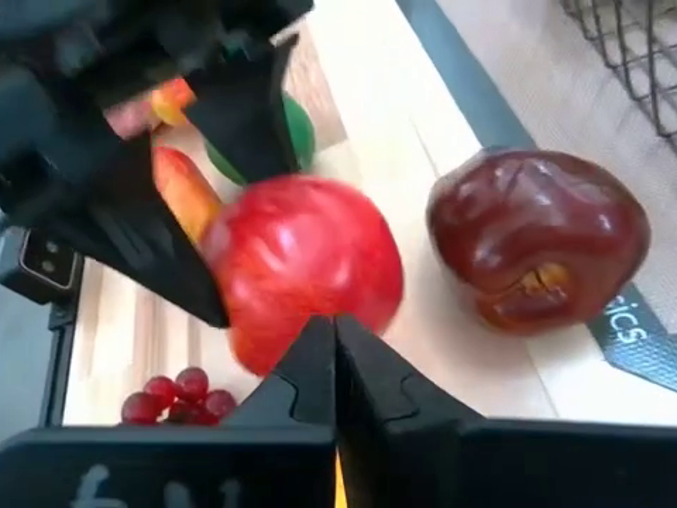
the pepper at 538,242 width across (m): 0.065
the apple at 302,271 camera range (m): 0.154
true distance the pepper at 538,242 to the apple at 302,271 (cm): 8.6
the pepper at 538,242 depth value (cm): 16.4
